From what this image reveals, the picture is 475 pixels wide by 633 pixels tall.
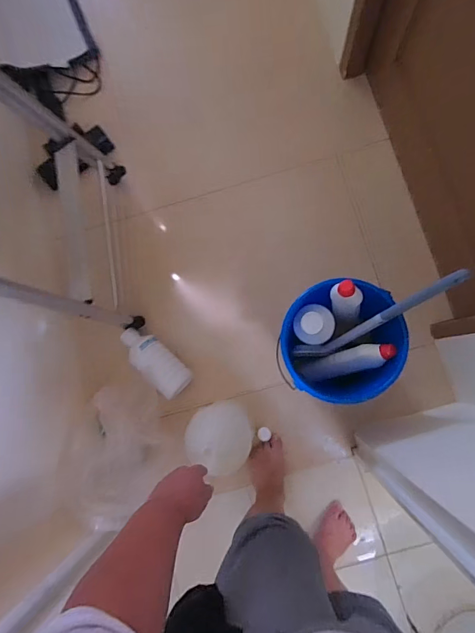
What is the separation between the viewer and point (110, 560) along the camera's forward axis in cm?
35.6

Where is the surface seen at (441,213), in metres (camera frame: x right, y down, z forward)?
(0.540, -0.274, 1.009)

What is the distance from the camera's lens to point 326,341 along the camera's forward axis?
0.89 meters

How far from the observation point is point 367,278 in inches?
43.65

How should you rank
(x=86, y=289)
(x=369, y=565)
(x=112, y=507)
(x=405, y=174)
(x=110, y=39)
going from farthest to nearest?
(x=110, y=39), (x=405, y=174), (x=369, y=565), (x=86, y=289), (x=112, y=507)

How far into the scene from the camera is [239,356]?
3.819 ft

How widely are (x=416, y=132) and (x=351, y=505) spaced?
3.257ft

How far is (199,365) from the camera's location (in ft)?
3.67

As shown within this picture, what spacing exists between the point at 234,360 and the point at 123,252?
0.45 meters

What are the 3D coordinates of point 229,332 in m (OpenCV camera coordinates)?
(-0.025, 0.049, 1.161)

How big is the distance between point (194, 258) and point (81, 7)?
913 millimetres

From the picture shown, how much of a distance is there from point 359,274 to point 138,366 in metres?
0.68

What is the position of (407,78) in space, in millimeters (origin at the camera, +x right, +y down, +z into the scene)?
(427, -599, 960)

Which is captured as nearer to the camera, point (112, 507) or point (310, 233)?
point (112, 507)

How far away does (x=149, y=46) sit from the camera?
4.255ft

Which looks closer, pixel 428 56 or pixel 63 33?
pixel 428 56

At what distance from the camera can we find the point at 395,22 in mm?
903

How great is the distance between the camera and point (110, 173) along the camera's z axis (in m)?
1.10

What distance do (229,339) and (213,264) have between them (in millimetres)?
229

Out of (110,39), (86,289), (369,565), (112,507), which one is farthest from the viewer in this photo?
(110,39)

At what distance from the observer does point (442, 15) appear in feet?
2.60

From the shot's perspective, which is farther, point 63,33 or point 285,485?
point 63,33

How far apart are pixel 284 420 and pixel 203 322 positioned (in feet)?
1.20
